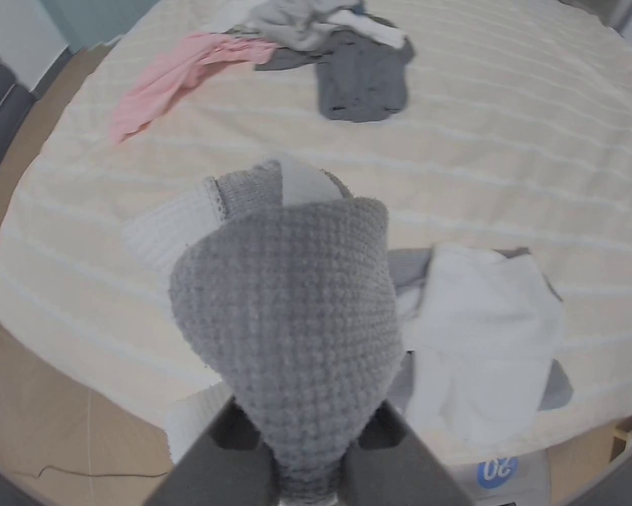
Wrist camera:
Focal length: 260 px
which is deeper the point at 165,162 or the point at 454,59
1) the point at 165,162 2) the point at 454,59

2

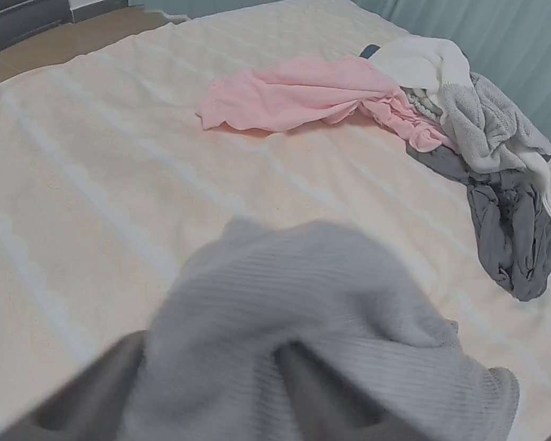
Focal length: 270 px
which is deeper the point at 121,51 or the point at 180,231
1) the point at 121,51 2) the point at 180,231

1

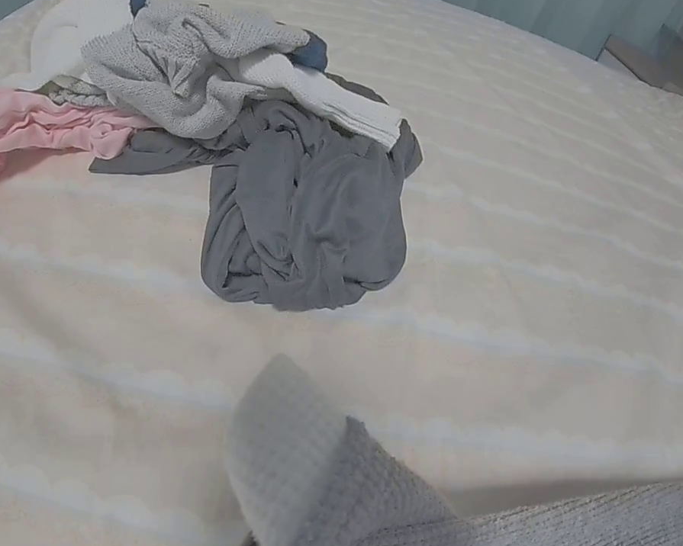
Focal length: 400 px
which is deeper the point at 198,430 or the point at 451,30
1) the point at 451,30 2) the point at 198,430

1

